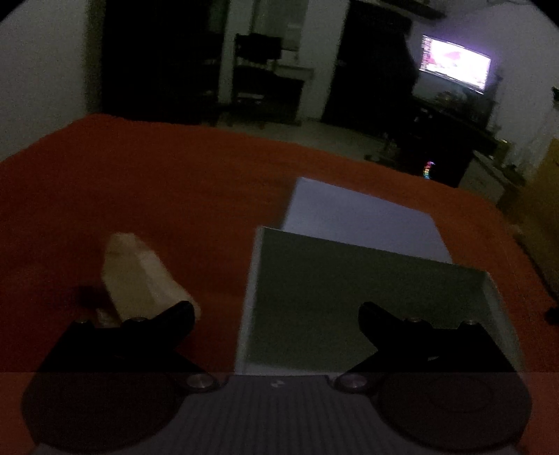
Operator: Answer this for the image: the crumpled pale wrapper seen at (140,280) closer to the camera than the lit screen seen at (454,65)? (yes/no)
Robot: yes
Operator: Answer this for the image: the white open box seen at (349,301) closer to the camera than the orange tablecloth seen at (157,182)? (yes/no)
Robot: yes
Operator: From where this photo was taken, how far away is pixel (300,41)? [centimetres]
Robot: 261.6 cm
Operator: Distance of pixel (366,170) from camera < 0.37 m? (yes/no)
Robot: no
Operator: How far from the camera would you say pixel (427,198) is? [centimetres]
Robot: 75.5 cm
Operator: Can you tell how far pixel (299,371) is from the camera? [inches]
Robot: 11.2 in
